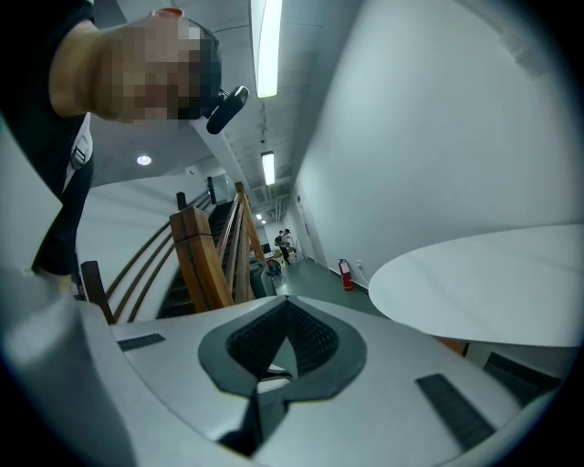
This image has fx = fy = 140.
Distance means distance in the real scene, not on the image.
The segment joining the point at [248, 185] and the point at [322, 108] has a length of 2.53 meters.
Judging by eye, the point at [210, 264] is 0.60 meters from the camera.
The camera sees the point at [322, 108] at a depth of 1.17 meters.
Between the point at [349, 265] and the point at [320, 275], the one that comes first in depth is the point at [349, 265].
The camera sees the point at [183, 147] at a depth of 3.72 meters.
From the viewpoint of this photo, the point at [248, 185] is 3.26 meters away.
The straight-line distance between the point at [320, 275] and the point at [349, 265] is 1.13 meters.
